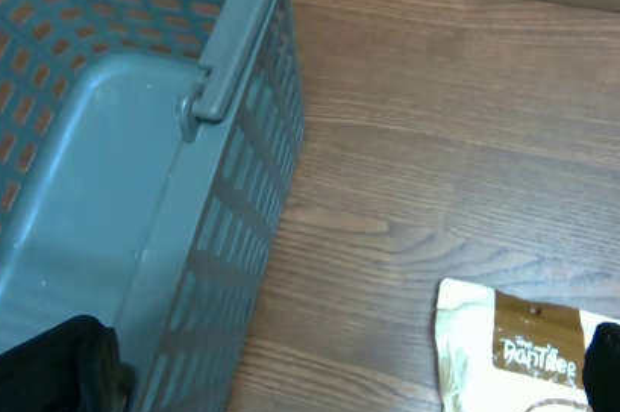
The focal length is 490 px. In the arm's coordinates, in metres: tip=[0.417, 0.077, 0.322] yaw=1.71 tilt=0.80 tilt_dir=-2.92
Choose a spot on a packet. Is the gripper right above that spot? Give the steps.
Packet: pixel (511, 340)
Where the gripper would land: (370, 346)
Error right in the image ≈ 0.106 m
Error up in the image ≈ 0.006 m
Image right, in the arm's axes = (cos(yaw), sin(yaw)) = (cos(1.71), sin(1.71)) = (-0.139, 0.990)
Image up, in the arm's axes = (-sin(yaw), cos(yaw)) = (-0.990, -0.139)
Move = error right × image right + error up × image up = 0.106 × (-0.139, 0.990) + 0.006 × (-0.990, -0.139) = (-0.021, 0.104) m
Goal = tip + move = (0.417, 0.077) + (-0.021, 0.104) = (0.396, 0.181) m
Length of the move = √((-0.021)² + 0.104²) = 0.106 m
Lined up (within 0.02 m)? 0.106 ≥ 0.02, so no
